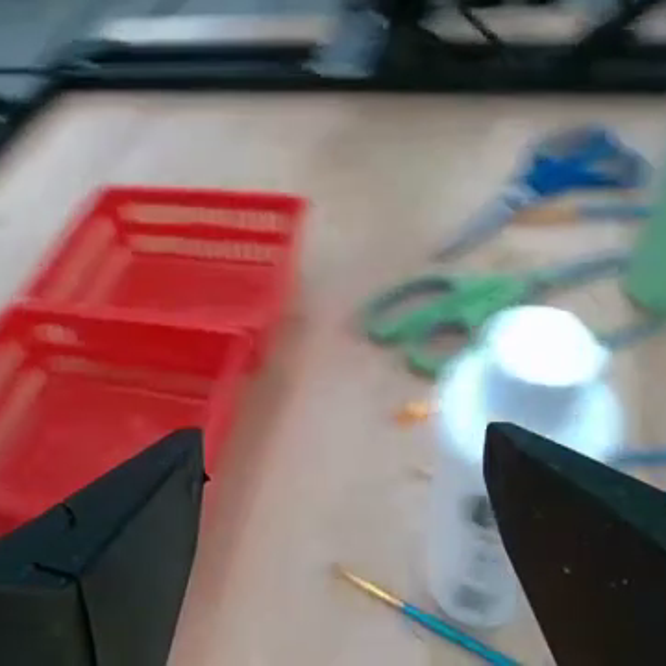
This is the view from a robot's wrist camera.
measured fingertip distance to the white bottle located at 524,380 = 67 mm
